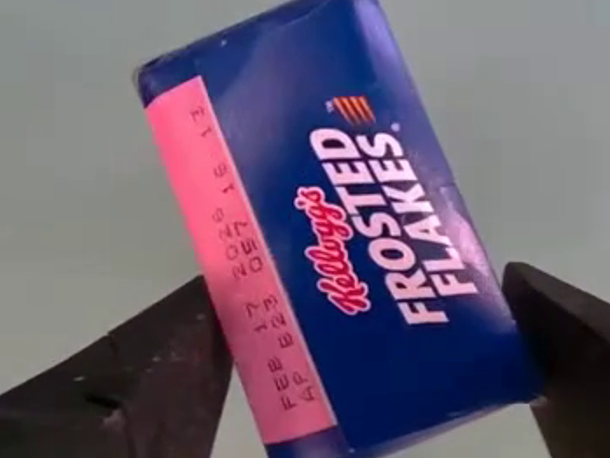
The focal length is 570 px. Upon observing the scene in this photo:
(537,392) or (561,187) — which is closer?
(537,392)

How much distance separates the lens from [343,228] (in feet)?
0.265

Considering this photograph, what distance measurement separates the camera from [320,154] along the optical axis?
8.1 cm

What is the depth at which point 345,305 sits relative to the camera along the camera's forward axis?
0.081 metres

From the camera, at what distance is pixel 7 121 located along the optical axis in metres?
0.218

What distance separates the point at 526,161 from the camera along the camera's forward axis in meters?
0.197

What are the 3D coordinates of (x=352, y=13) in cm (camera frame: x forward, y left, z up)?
(8.1, -0.7, 3.1)

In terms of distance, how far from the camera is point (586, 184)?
19.4cm

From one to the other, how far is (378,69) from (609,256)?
152mm

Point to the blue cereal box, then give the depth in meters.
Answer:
(334,201), 0.081 meters

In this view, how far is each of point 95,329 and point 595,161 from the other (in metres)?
0.190

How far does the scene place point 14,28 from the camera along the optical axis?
21.5 cm

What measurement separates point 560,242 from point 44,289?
18.8 centimetres

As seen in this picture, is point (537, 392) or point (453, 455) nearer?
point (537, 392)

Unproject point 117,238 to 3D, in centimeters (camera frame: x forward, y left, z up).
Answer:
(21.4, 6.9, -0.3)

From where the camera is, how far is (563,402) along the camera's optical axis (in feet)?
0.277

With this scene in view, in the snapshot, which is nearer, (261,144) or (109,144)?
(261,144)

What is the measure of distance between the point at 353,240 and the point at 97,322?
16.3 centimetres
